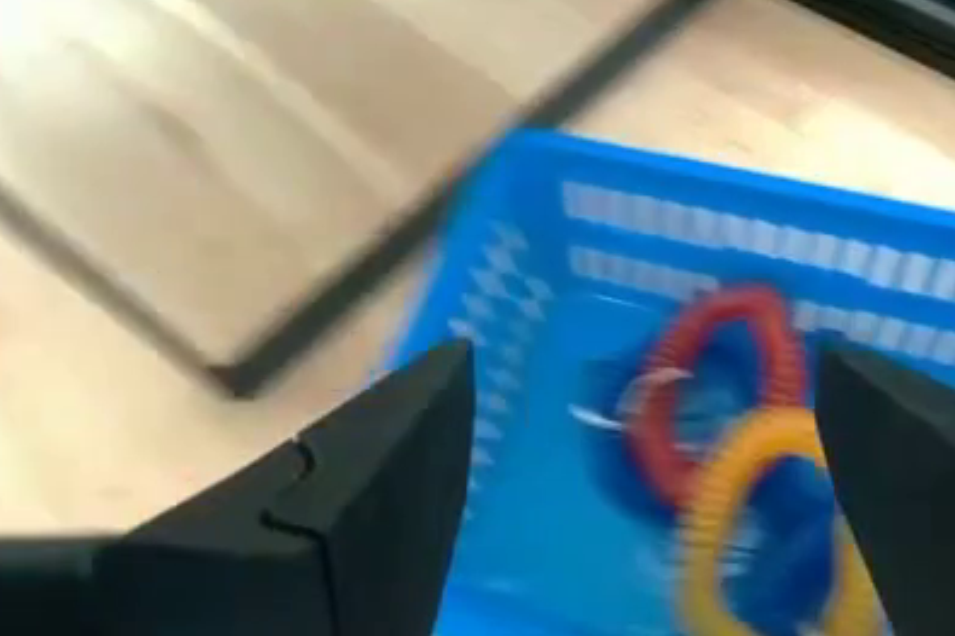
Question: Hey, is the hand aimed at the blue basket near (825, 296) to within about 4 cm? Return a boolean.
Answer: False

Question: Compute the lateral displacement of the yellow coil near (765, 513) from the center of the fingertips. Use cm. No need to be exact.
Answer: Right: 3 cm

Question: What distance is the red coil near (709, 378) from the robot's fingertips? Use cm. No need to be exact.
Answer: 10 cm

Question: How far must you still advance to be level with the blue basket near (825, 296)? Use cm. No need to be exact.
Answer: 8 cm

Question: How far should the end effector advance along its axis to be level with the yellow coil near (765, 513)? Use cm. No need to be exact.
Answer: 5 cm

Question: wrist cam: the yellow coil near (765, 513) above or below the jaws' center line, how far
Use cm. No need to be exact.
Answer: Down: 6 cm

